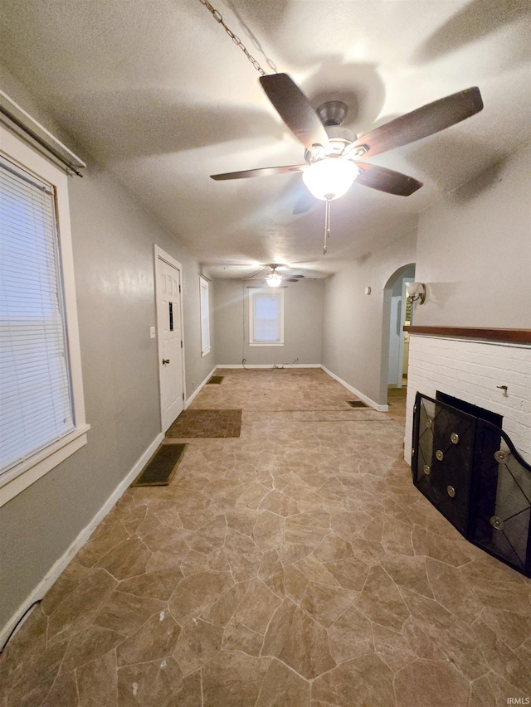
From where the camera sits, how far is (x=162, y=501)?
2025mm

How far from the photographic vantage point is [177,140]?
1.60 m

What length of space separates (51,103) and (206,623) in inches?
107

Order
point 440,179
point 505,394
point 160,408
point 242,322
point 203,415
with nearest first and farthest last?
point 505,394 < point 440,179 < point 160,408 < point 203,415 < point 242,322

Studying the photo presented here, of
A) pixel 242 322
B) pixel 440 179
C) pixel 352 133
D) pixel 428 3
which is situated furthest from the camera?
pixel 242 322

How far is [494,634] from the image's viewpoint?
117 cm

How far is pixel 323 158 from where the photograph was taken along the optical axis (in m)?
1.28

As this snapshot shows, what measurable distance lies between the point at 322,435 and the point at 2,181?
3263 millimetres

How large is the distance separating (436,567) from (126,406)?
2430 mm

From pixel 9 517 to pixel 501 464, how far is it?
2664 mm

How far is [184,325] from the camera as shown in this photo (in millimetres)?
3926

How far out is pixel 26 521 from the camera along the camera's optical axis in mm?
1245

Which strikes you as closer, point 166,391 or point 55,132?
point 55,132

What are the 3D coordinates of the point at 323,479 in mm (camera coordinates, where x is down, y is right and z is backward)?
(1137, 528, -2303)

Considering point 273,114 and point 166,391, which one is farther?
point 166,391

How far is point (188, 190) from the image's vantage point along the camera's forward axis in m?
2.20

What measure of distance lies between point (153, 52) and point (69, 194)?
2.89ft

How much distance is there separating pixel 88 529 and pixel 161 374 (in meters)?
1.59

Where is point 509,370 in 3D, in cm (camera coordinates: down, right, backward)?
(10, 152, -159)

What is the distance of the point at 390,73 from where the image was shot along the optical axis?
116cm

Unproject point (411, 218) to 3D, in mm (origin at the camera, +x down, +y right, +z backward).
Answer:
(-1461, 1573, -2758)

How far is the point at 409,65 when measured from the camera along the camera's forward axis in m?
1.12

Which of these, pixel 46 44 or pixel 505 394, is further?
pixel 505 394
